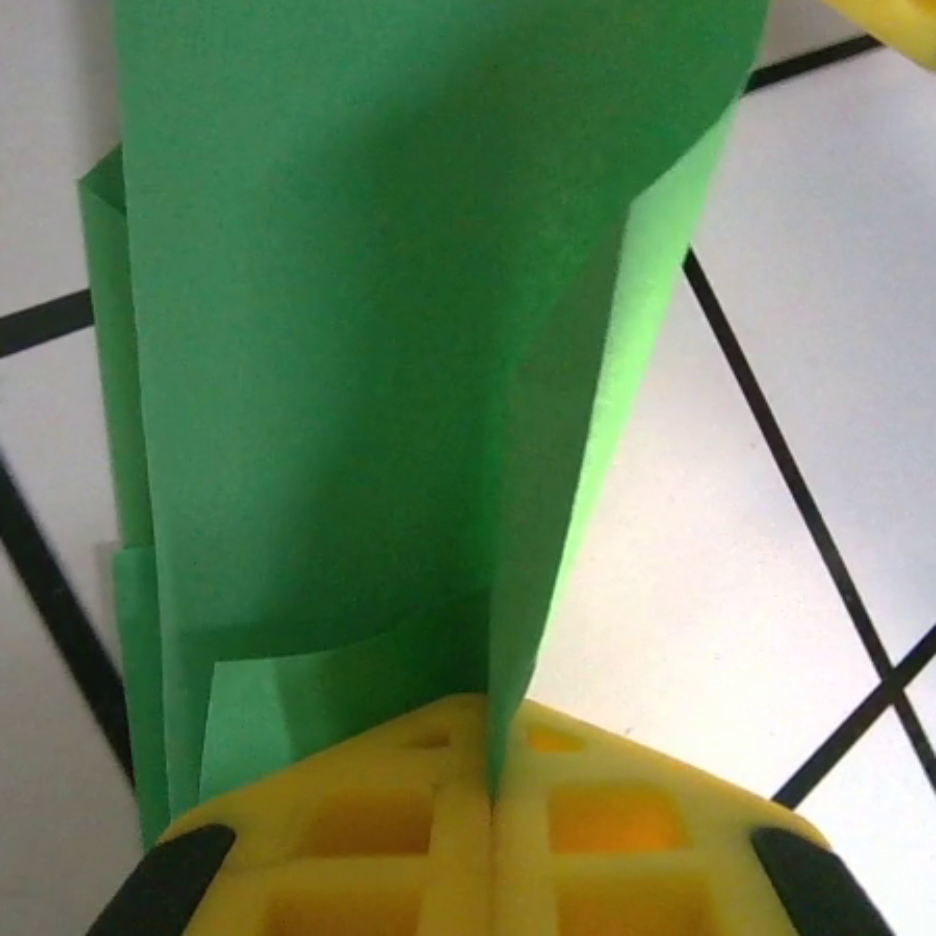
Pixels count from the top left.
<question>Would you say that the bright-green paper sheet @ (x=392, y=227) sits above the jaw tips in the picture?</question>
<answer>Yes</answer>
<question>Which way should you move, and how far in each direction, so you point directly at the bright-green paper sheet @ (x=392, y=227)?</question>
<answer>Left by 10 millimetres and up by 53 millimetres</answer>
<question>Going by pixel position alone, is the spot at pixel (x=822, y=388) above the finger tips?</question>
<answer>Yes</answer>
